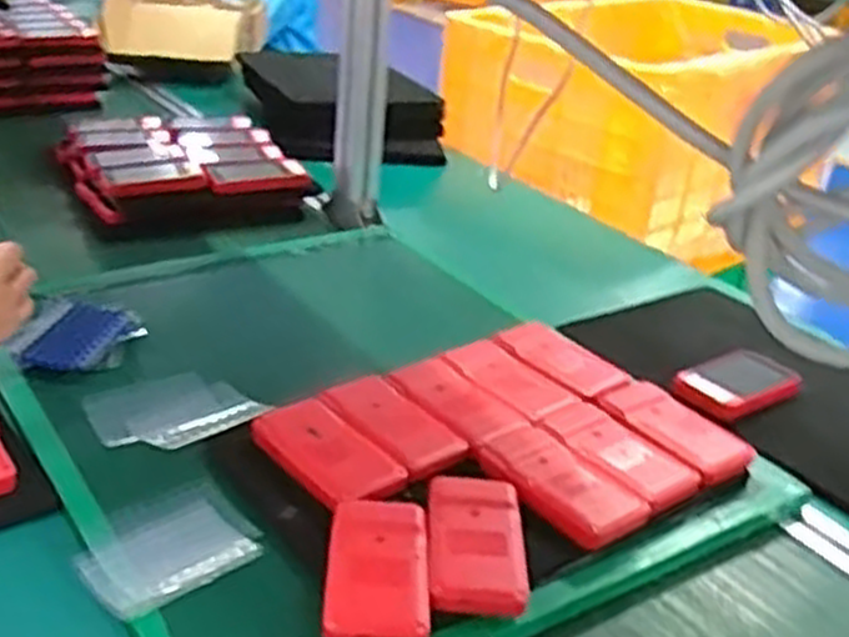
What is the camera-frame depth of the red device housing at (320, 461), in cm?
71.9
